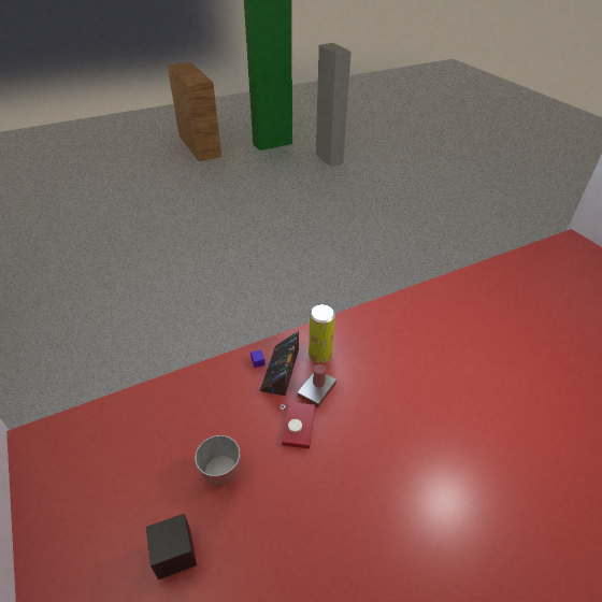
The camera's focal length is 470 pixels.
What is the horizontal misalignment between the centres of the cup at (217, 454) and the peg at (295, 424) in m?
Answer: 0.158
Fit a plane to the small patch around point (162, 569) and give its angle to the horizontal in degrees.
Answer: 90
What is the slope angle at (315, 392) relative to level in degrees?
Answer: 1
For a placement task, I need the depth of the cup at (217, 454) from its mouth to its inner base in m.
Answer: 0.052
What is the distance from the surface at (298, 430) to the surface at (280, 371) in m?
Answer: 0.130
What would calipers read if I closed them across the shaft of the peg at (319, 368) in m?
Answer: 0.025
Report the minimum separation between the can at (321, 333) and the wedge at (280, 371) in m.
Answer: 0.024
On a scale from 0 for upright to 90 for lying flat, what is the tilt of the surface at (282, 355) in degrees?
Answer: 41
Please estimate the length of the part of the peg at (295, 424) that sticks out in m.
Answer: 0.007
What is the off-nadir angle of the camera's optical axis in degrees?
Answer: 48
